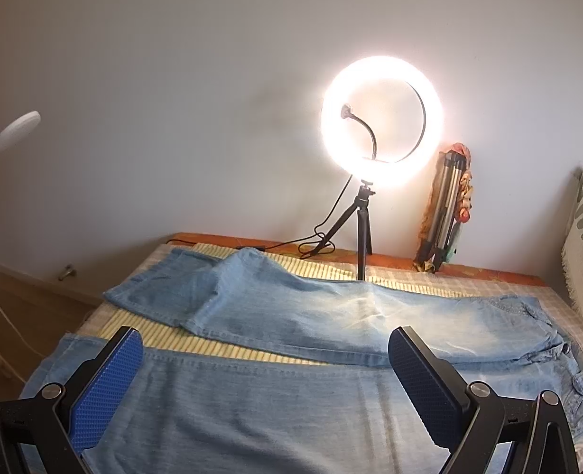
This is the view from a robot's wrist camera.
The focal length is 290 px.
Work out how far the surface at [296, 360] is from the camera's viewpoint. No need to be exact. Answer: Around 15 inches
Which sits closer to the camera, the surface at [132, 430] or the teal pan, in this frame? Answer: Not found
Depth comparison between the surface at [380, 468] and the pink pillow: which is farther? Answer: Not in view
